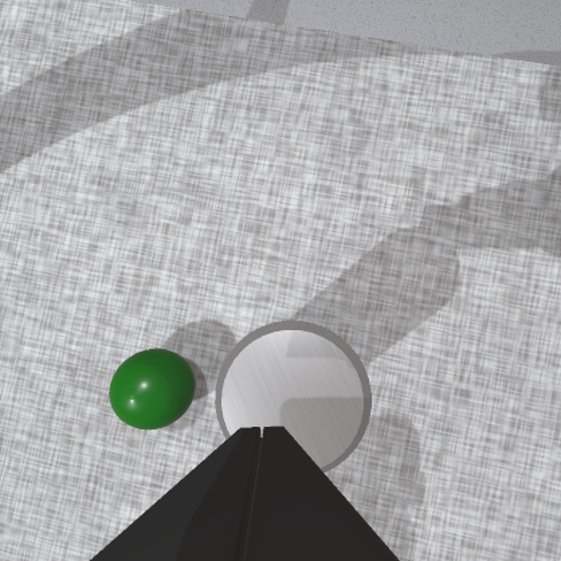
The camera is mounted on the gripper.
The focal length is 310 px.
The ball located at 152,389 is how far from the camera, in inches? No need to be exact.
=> 8 inches or so.
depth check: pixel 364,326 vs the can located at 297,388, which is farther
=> Pixel 364,326, it's more distant.
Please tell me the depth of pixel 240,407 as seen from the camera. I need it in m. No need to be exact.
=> I'd estimate 0.12 metres.
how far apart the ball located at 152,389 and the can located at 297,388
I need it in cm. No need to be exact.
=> Roughly 12 centimetres.
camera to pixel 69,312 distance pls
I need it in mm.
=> It's roughly 269 millimetres from the lens.
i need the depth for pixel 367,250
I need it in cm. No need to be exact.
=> 25 centimetres, roughly.
